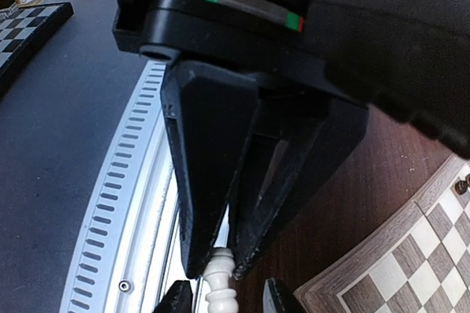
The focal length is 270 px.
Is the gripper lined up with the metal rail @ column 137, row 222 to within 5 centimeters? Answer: no
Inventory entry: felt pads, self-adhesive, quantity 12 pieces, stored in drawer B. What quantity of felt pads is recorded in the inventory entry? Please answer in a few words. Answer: 12 pieces
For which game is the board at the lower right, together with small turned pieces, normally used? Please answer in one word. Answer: Chess
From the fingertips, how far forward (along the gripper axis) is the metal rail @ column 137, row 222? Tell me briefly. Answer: Around 10.9 centimeters to go.
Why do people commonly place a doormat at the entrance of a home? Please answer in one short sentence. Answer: A doormat allows people to wipe dirt and moisture from their shoes before entering.
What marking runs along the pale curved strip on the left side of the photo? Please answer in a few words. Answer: A row of dark slots
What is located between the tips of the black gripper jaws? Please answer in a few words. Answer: A small white turned piece
